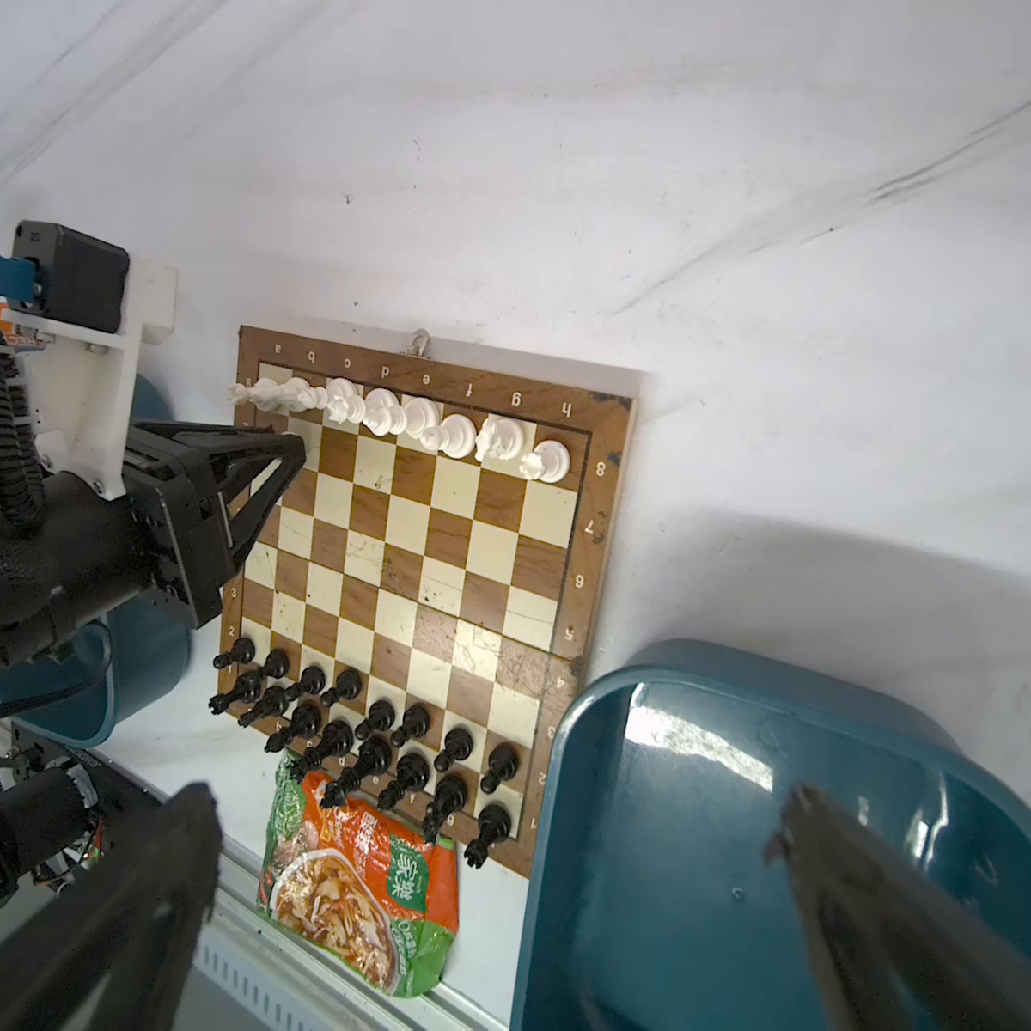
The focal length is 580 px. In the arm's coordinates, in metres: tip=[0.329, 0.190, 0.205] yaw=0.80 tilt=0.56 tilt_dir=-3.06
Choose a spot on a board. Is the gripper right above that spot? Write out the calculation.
Board: at (427, 567)
Where the gripper would land: (669, 560)
Error right in the image ≈ -0.123 m
Error up in the image ≈ -0.012 m
Image right, in the arm's axes = (cos(yaw), sin(yaw)) = (cos(0.80), sin(0.80)) = (0.697, 0.717)
Image up, in the arm's axes = (-sin(yaw), cos(yaw)) = (-0.717, 0.697)
Move = error right · image right + error up · image up = -0.123 · (0.697, 0.717) + (-0.012) · (-0.717, 0.697) = (-0.077, -0.097) m
Goal = tip + move = (0.329, 0.190) + (-0.077, -0.097) = (0.252, 0.093) m
Distance to move = √((-0.077)² + (-0.097)²) = 0.124 m
Lined up (within 0.02 m)? 0.124 ≥ 0.02, so no
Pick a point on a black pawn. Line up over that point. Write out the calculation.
Black pawn: at (496, 821)
Where the gripper would land: (669, 560)
Error right in the image ≈ -0.080 m
Error up in the image ≈ -0.132 m
Image right, in the arm's axes = (cos(yaw), sin(yaw)) = (cos(0.80), sin(0.80)) = (0.697, 0.717)
Image up, in the arm's axes = (-sin(yaw), cos(yaw)) = (-0.717, 0.697)
Move = error right · image right + error up · image up = -0.080 · (0.697, 0.717) + (-0.132) · (-0.717, 0.697) = (0.039, -0.149) m
Goal = tip + move = (0.329, 0.190) + (0.039, -0.149) = (0.368, 0.041) m
Distance to move = √(0.039² + (-0.149)²) = 0.154 m
Already lined up (within 0.02 m)? 0.154 ≥ 0.02, so no
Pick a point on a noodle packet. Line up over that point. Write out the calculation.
Noodle packet: at (358, 886)
Where the gripper would land: (669, 560)
Error right in the image ≈ -0.185 m
Error up in the image ≈ -0.213 m
Image right, in the arm's axes = (cos(yaw), sin(yaw)) = (cos(0.80), sin(0.80)) = (0.697, 0.717)
Image up, in the arm's axes = (-sin(yaw), cos(yaw)) = (-0.717, 0.697)
Move = error right · image right + error up · image up = -0.185 · (0.697, 0.717) + (-0.213) · (-0.717, 0.697) = (0.024, -0.281) m
Goal = tip + move = (0.329, 0.190) + (0.024, -0.281) = (0.353, -0.091) m
Distance to move = √(0.024² + (-0.281)²) = 0.282 m
Already lined up (within 0.02 m)? 0.282 ≥ 0.02, so no
